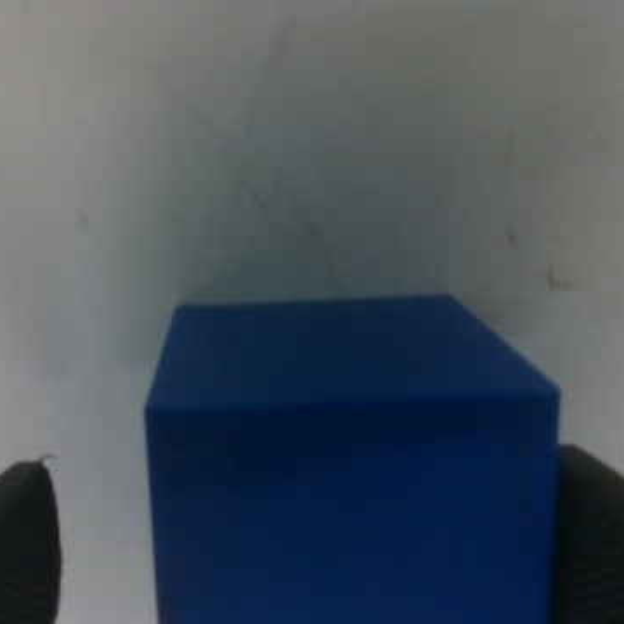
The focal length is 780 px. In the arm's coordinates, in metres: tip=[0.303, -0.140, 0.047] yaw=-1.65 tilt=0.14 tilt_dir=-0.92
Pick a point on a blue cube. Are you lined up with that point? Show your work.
Blue cube: at (347, 458)
Going straight down, the gripper lands at: (294, 517)
Gap right in the image ≈ 0.005 m
Gap up in the image ≈ 0.017 m
Image right, in the arm's axes = (cos(yaw), sin(yaw)) = (cos(-1.65), sin(-1.65)) = (-0.079, -0.997)
Image up, in the arm's axes = (-sin(yaw), cos(yaw)) = (0.997, -0.079)
Move = gap right * image right + gap up * image up = 0.005 * (-0.079, -0.997) + 0.017 * (0.997, -0.079) = (0.017, -0.006) m
Goal = tip + move = (0.303, -0.140) + (0.017, -0.006) = (0.320, -0.146) m
Distance to move = sqrt(0.017^2 + (-0.006)^2) = 0.018 m
Lined up (within 0.02 m)? 0.018 < 0.02, so yes
